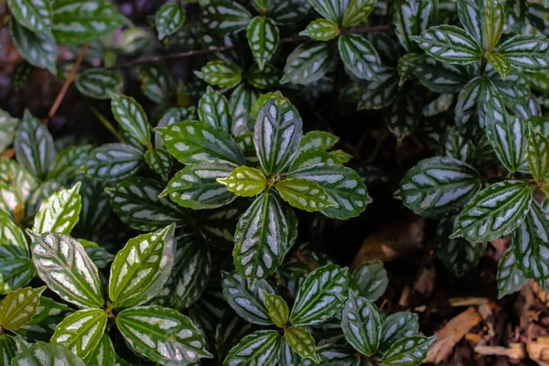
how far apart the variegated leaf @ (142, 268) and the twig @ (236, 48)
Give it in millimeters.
~267 millimeters
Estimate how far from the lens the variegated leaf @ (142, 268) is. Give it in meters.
Its depth is about 0.537 meters.
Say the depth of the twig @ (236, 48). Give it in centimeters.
Looks like 72.1 centimeters.
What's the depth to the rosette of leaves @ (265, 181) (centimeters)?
Maybe 54.1 centimeters.
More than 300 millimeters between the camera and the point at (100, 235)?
yep
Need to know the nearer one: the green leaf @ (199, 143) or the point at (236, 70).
The green leaf @ (199, 143) is in front.
